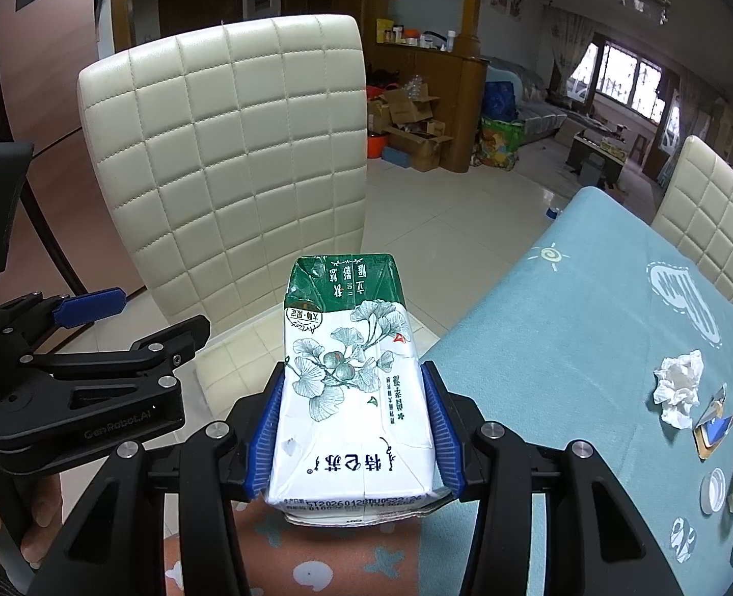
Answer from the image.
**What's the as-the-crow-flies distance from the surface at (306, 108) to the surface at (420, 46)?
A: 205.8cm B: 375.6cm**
A

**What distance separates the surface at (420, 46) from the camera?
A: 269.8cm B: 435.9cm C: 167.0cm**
C

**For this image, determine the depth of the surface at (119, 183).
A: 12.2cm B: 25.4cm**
B

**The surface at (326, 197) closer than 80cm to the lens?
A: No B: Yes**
B

